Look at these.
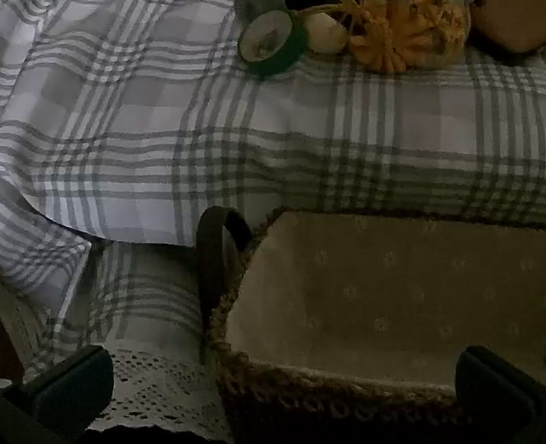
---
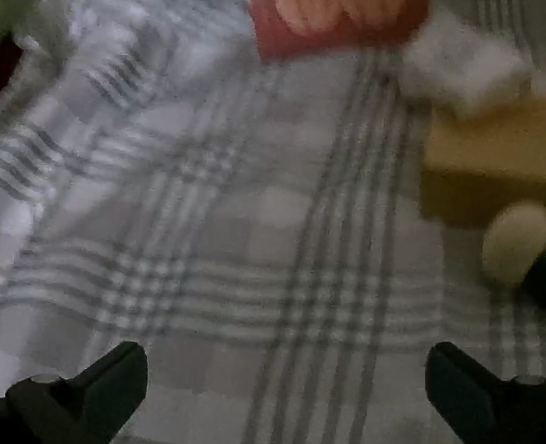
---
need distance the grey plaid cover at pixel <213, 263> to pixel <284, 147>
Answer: 0.096 metres.
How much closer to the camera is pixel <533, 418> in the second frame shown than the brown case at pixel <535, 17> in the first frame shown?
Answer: 0.285 metres.
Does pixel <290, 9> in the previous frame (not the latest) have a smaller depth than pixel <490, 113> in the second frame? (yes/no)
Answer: No.
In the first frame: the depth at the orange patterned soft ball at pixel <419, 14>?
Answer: 0.319 metres.
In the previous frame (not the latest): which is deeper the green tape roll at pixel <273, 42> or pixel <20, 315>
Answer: Pixel <20, 315>.
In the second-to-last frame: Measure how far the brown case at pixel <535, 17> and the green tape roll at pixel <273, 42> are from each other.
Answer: 0.216 metres.
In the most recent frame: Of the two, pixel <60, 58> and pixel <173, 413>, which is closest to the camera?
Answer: Pixel <173, 413>.
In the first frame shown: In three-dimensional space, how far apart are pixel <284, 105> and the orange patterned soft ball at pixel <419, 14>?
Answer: 0.108 metres.
